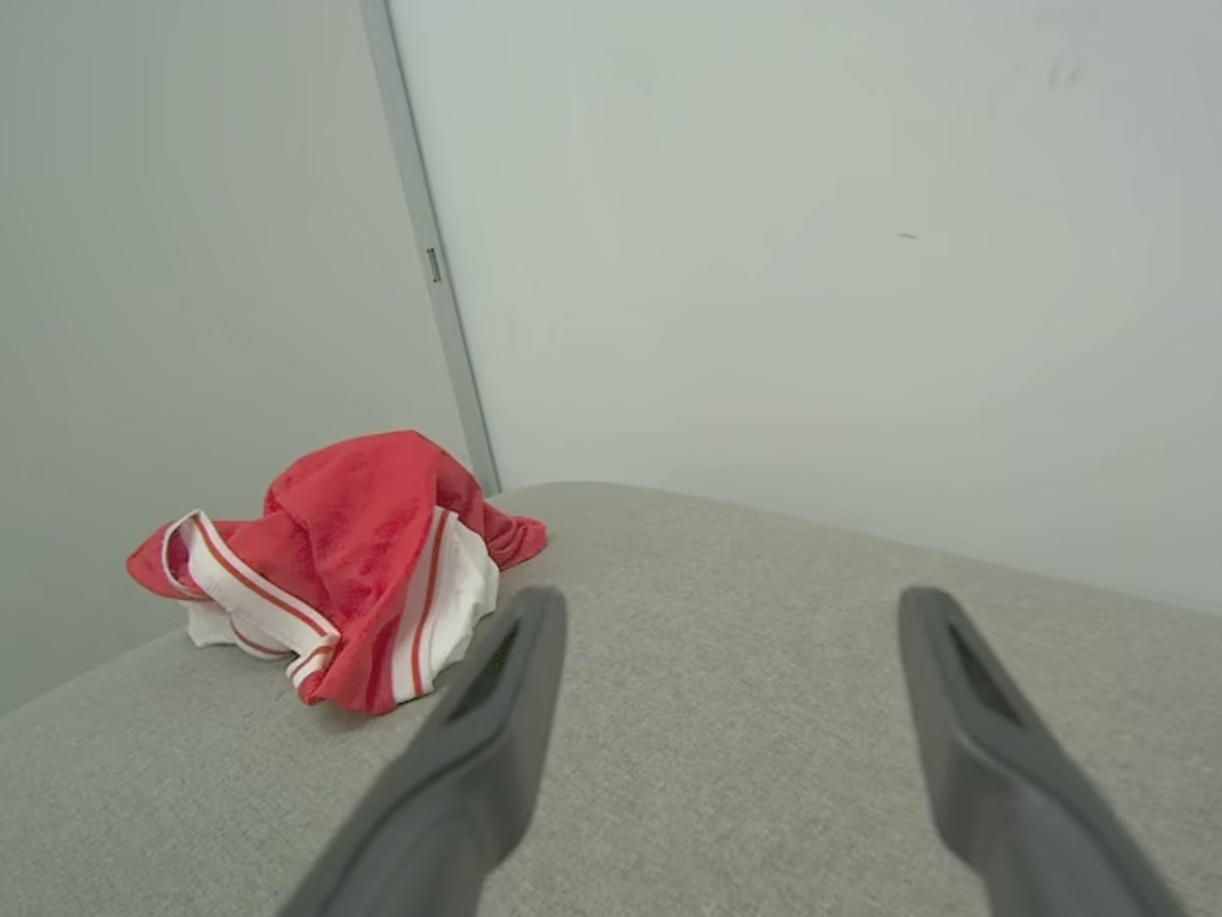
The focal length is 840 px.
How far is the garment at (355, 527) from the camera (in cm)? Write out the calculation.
Physical size ≈ 14.2 cm
Endpoints: (254, 655), (426, 439)
Size in the image = √((426 − 254)² + (655 − 439)²) = 276 px
Distance from the camera = focal length × physical size / size in the image = 840 × 14.2 / 276 = 43.2 cm
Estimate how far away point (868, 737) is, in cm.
32.4
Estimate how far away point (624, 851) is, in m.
0.284
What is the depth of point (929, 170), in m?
0.565
